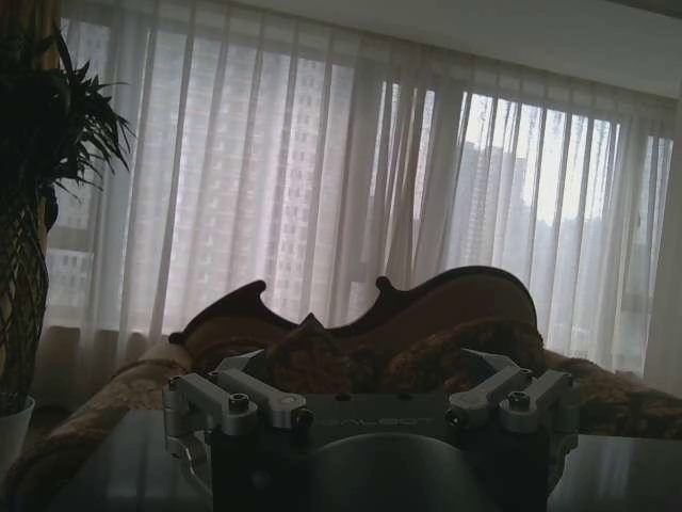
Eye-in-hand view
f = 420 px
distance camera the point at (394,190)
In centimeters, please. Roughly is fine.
250 cm
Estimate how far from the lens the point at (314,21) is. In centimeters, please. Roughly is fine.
237 cm
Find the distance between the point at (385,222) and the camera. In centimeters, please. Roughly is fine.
250 cm
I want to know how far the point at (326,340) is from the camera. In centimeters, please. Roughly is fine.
156 cm
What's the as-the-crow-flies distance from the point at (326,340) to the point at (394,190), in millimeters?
1239 mm
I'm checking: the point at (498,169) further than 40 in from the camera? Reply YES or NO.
YES
